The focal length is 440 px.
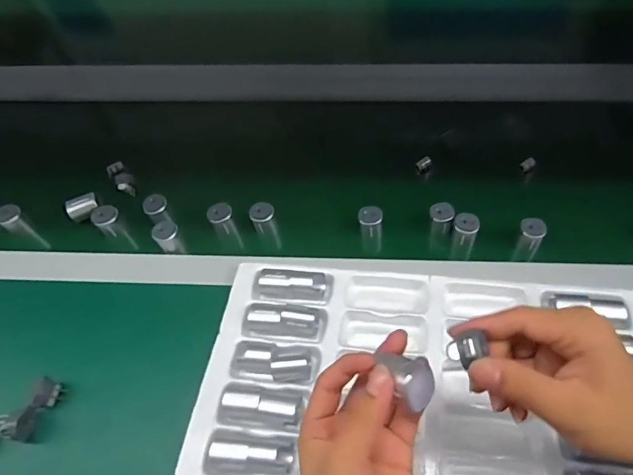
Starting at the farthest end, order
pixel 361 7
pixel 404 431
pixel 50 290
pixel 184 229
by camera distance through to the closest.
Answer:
pixel 361 7 > pixel 184 229 > pixel 50 290 > pixel 404 431

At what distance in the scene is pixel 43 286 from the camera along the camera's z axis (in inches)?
24.33

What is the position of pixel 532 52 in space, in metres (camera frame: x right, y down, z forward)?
(0.944, -0.810, 1.820)

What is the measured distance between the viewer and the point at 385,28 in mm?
2209

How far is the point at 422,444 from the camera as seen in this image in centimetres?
40.8

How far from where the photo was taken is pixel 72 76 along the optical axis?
2.633 ft

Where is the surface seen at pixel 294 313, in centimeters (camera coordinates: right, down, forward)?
(-2.0, 8.0, 47.9)

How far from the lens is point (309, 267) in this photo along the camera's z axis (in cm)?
51.9

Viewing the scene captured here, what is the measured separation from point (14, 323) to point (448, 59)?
210.0 centimetres

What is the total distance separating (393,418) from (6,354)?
512 millimetres

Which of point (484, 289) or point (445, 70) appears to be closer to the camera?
point (484, 289)

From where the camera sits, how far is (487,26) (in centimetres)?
185.5

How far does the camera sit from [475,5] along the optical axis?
5.979 ft

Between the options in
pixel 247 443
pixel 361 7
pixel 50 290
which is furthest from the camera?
pixel 361 7

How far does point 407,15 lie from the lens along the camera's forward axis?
2088 mm

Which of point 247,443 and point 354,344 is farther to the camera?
point 354,344

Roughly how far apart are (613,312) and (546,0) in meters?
1.61

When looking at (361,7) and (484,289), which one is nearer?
(484,289)

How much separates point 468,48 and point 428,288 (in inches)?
75.61

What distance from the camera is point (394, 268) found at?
20.36 inches

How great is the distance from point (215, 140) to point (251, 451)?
51.8 centimetres

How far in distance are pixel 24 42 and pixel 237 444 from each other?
52.29 inches

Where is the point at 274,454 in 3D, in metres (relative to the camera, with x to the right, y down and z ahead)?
(-0.035, 0.195, 0.413)
